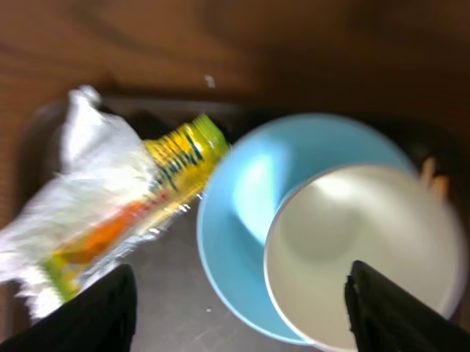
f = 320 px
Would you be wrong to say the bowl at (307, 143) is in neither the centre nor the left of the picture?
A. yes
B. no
B.
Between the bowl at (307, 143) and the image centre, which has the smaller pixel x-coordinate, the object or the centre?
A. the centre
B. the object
A.
